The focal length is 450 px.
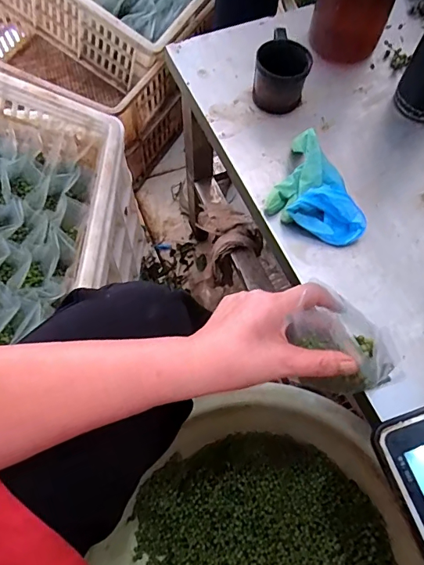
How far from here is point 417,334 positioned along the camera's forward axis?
0.419m

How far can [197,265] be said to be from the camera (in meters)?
0.950

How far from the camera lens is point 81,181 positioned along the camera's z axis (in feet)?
2.319

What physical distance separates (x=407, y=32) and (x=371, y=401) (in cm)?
52.5

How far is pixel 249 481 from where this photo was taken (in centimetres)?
54.4

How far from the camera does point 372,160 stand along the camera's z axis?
1.710 feet

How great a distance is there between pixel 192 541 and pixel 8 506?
0.268 m

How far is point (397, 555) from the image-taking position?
0.495m

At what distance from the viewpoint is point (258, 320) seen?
32.9 cm

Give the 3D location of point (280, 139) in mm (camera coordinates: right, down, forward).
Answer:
(80, -167, 523)

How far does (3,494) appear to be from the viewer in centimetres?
33.3

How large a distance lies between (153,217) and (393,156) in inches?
23.43

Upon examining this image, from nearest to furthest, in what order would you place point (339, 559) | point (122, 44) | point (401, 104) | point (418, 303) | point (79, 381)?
point (79, 381)
point (418, 303)
point (339, 559)
point (401, 104)
point (122, 44)

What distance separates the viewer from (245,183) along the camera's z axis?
0.492 meters

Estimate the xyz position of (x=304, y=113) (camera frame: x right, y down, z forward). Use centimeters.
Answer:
(11.3, -20.7, 54.4)

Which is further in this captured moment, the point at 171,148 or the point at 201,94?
the point at 171,148

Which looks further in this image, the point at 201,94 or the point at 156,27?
the point at 156,27

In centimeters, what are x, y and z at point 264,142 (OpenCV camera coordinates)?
(6.0, -16.2, 51.9)

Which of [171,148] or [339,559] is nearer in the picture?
[339,559]

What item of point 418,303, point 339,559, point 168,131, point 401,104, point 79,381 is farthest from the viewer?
point 168,131

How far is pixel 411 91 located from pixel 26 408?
53.4cm

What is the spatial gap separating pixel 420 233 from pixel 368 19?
0.931ft

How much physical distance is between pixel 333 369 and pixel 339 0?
1.475ft
